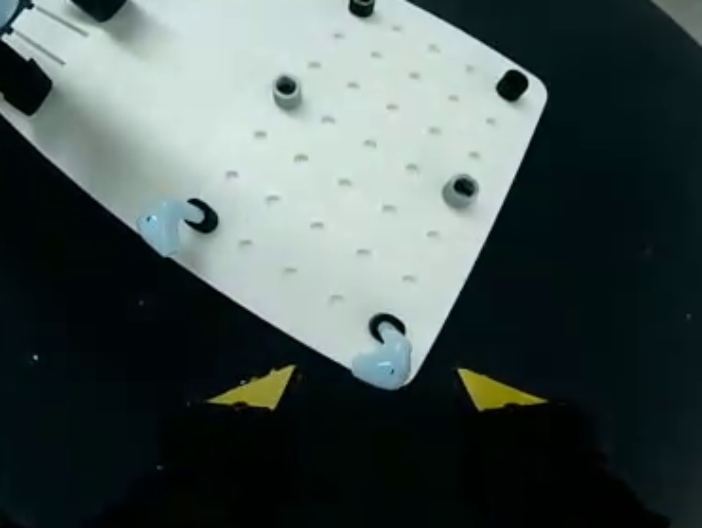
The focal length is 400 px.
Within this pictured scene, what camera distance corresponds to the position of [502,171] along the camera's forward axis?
6.26 inches

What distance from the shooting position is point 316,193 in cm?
15.1

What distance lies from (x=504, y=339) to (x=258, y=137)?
133mm

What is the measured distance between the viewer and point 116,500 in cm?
14.1

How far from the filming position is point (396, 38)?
0.161 meters

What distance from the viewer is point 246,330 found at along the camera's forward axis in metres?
0.153

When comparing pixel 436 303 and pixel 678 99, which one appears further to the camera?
pixel 678 99

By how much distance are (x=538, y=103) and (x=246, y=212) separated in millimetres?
142

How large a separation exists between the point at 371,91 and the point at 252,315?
0.343ft

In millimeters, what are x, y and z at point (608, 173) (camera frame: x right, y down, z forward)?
(135, -45, 174)

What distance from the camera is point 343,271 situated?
149 mm

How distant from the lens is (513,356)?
160mm

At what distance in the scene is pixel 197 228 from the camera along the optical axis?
0.140 meters

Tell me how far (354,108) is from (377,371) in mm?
104

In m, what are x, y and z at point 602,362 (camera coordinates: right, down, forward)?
(0.121, 0.052, 0.163)

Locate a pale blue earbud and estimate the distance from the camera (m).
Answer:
(379, 360), 0.118 m

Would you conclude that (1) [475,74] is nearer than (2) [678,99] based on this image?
Yes
